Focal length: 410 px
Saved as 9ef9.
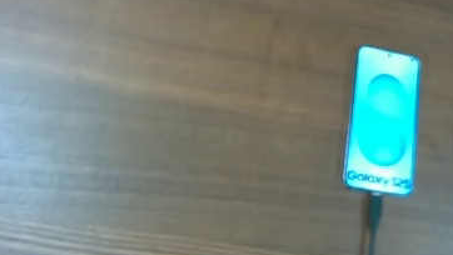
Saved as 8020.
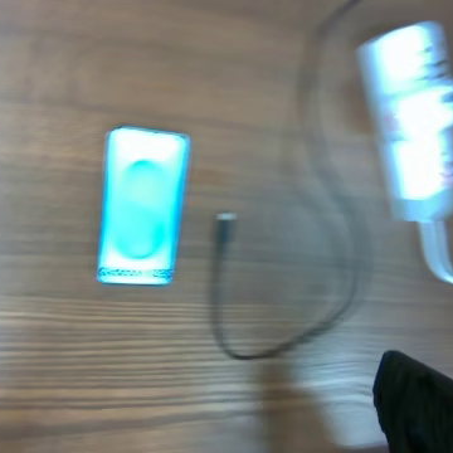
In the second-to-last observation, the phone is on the right.
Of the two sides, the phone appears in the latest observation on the left.
